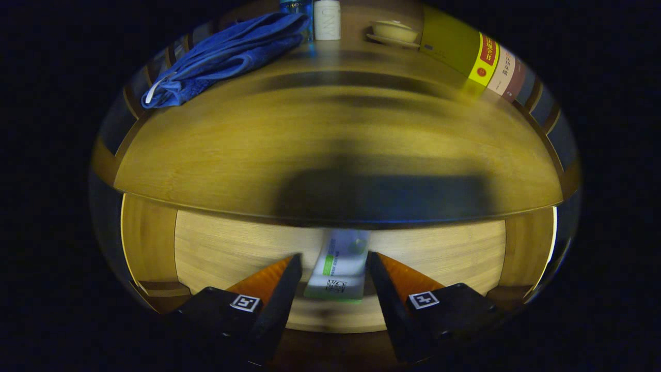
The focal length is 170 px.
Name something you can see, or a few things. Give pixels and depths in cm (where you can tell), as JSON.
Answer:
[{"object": "crumpled blue cloth", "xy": [227, 51]}, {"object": "wooden countertop", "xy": [330, 139]}, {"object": "white bottle", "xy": [328, 19]}, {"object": "drawer", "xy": [217, 248], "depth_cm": 14.0}, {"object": "saucer", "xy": [409, 45]}]

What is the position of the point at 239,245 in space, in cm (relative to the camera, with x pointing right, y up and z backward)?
(-9.8, -6.7, -14.1)

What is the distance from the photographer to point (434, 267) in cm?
12.8

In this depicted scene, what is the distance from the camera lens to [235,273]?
13.4cm

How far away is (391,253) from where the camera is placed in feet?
0.44

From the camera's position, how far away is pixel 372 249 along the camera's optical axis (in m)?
0.14

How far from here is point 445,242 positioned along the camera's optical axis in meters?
0.13

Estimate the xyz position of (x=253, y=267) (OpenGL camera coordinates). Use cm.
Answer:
(-8.4, -9.3, -13.6)

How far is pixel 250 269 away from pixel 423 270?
176mm

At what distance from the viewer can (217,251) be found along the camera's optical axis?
0.458 ft

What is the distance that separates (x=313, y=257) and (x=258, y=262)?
59 mm

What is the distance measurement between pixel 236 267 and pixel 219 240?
1.53 inches

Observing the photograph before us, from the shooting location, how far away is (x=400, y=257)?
0.13 meters

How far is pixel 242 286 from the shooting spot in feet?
0.25
